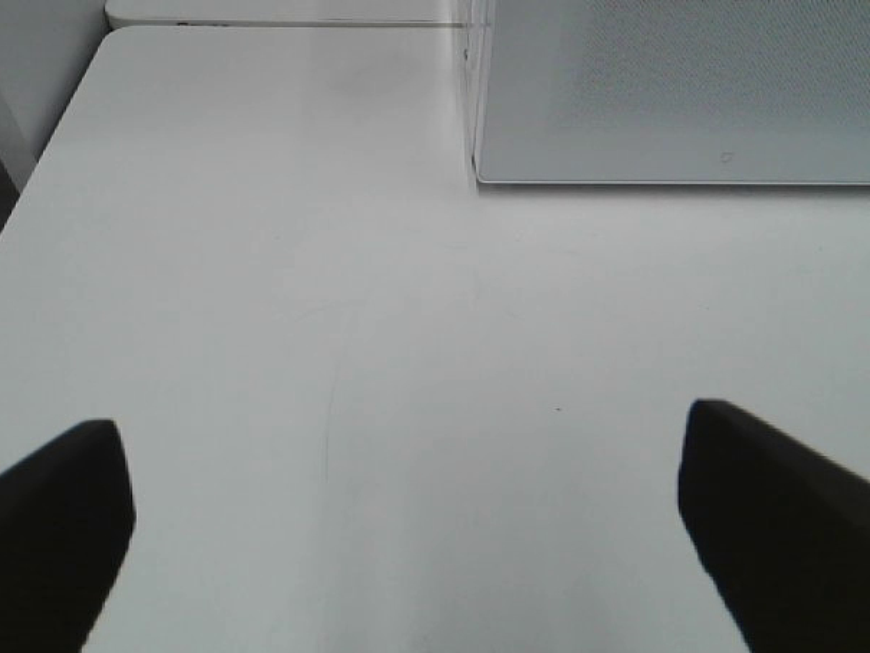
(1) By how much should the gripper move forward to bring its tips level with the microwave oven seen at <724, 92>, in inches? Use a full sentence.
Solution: Counting only the direction the gripper points, the microwave oven seen at <724, 92> is ahead of the jaw tips by 15.4in.
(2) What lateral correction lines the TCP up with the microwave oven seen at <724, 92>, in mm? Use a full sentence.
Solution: The side-to-side move that centers the gripper on the microwave oven seen at <724, 92> is 215mm right.
